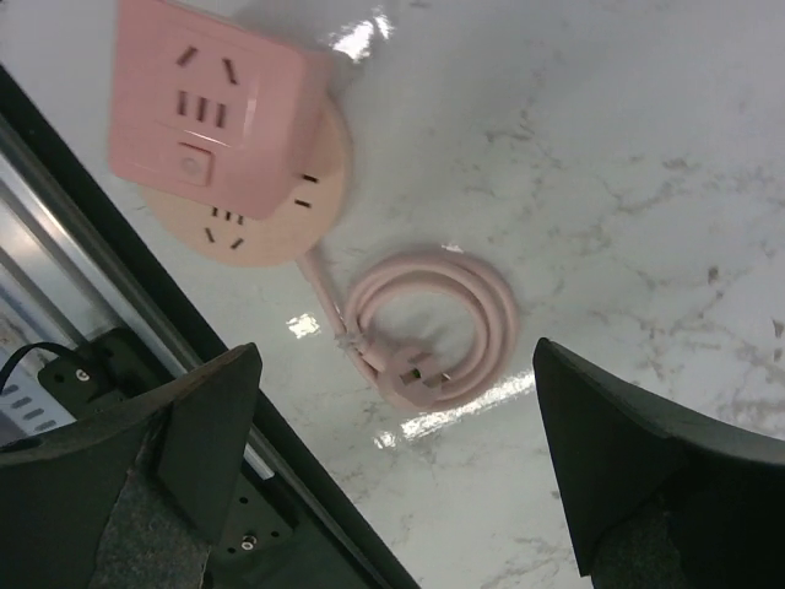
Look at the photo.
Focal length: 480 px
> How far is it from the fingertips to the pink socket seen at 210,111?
3.9 in
